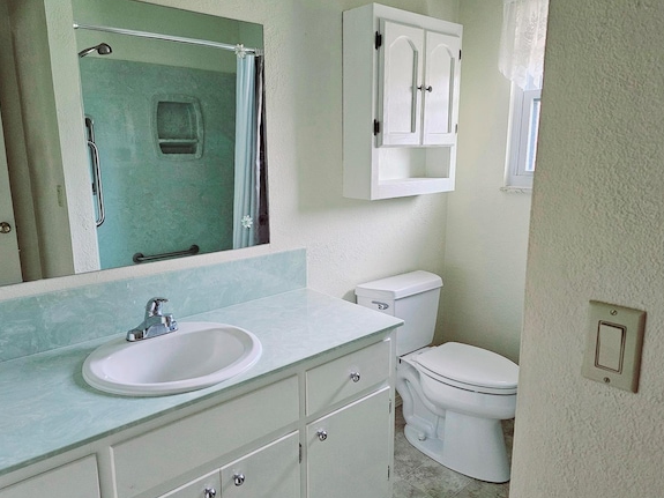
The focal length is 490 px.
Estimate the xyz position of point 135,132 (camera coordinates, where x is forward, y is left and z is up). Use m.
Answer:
(1.57, 0.63, 0.37)

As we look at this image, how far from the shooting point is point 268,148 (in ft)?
6.16

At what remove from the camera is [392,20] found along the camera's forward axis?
195cm

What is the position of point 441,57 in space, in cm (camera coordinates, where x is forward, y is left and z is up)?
(217, -48, 85)

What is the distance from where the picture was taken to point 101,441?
1072 millimetres

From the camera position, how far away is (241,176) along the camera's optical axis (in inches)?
72.6

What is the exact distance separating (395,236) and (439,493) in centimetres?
116

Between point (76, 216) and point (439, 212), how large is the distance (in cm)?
180

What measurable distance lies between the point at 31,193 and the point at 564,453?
1.46 metres

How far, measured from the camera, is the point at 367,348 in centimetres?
161

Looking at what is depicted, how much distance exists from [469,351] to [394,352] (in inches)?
28.9

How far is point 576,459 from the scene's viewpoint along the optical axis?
664 millimetres

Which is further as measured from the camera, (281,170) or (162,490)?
(281,170)

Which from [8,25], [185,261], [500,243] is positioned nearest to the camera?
[8,25]

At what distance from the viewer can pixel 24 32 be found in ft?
4.40

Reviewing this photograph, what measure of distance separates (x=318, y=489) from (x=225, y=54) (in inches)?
58.9

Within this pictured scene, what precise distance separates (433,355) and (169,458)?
4.50 ft

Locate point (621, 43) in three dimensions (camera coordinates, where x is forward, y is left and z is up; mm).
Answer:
(564, -331, 235)

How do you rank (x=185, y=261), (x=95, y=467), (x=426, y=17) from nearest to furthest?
(x=95, y=467), (x=185, y=261), (x=426, y=17)

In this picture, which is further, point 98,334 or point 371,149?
point 371,149

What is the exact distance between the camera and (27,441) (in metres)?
1.01

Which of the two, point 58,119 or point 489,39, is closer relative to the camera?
point 58,119

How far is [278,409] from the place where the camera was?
1.39 metres
